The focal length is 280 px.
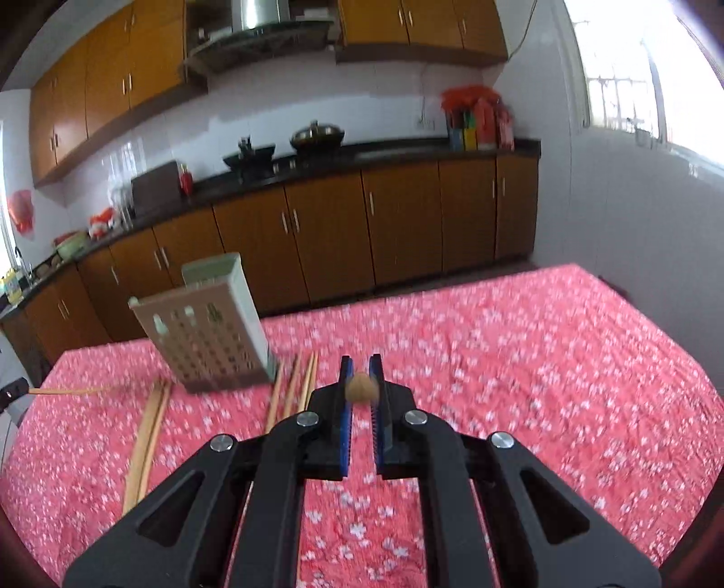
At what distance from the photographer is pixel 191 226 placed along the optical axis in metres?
1.202

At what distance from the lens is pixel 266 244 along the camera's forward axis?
4.414 ft

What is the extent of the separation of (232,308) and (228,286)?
0.026 m

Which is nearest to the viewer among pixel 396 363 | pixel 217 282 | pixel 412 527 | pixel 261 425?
pixel 412 527

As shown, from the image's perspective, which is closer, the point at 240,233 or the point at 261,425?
the point at 261,425

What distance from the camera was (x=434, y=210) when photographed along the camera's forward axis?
1433 millimetres

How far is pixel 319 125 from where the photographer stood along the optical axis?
1.305 meters

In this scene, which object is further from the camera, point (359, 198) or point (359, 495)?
point (359, 198)

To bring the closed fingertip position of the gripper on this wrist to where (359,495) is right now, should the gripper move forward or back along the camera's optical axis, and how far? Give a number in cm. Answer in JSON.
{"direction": "forward", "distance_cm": 5.3}

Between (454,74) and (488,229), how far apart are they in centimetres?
123.9

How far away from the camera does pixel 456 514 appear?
0.139ft

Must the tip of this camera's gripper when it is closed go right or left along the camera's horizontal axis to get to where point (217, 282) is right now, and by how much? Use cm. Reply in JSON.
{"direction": "left", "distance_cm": 13.1}

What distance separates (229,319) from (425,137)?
1.957m

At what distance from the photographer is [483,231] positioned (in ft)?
5.086

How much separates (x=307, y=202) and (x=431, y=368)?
3.834 feet

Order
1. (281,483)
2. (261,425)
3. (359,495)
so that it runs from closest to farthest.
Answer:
(281,483) < (359,495) < (261,425)

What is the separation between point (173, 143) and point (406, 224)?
1.676 metres

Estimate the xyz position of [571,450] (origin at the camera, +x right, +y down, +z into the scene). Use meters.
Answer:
(0.191, 0.143, 0.170)

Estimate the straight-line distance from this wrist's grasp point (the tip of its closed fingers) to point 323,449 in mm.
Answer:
61

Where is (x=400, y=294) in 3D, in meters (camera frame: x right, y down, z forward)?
(0.221, 0.001, 1.598)

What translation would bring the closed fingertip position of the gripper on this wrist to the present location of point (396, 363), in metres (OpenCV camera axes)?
(0.039, 0.044, 0.186)

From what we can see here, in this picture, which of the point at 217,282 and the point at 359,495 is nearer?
the point at 359,495

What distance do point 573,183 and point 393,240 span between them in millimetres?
1146

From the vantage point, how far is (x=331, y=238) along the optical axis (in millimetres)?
1404

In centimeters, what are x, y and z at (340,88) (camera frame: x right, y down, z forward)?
(-14.3, -135.5, 147.8)

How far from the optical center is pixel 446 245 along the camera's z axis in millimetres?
1557

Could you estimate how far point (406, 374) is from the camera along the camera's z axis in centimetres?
29.8
